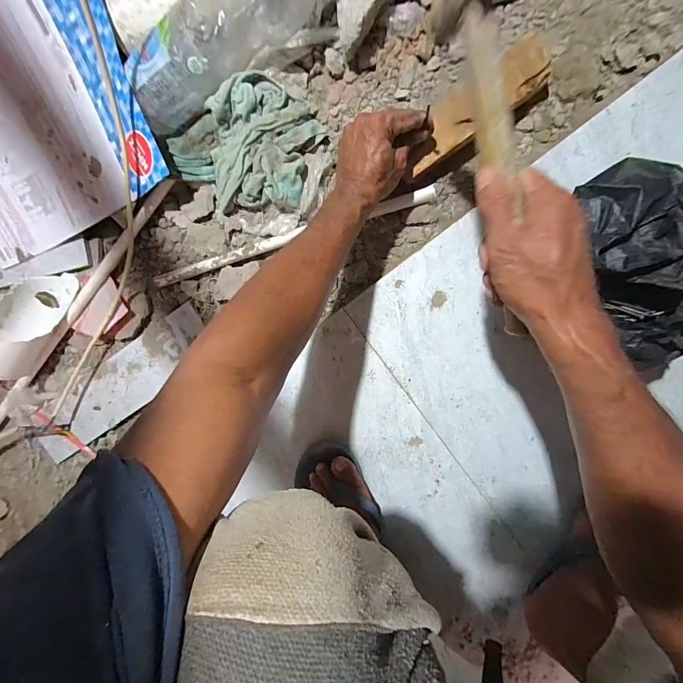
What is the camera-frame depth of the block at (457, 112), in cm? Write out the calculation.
Edges: (410, 172), (551, 70)
Actual span across the view ≈ 21.9 cm
Span in the image = √((551 − 410)² + (172 − 70)²) = 174 px
Focal length ≈ 340 px
Depth = focal length × actual span ÷ span in the image = 340 × 21.9 ÷ 174 = 42.8 cm
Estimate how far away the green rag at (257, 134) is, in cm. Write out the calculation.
Edges: (206, 100), (304, 196)
Actual span across the view ≈ 19.2 cm
Span in the image = √((304 − 206)² + (196 − 100)²) = 137 px
Depth = focal length × actual span ÷ span in the image = 340 × 19.2 ÷ 137 = 47.6 cm
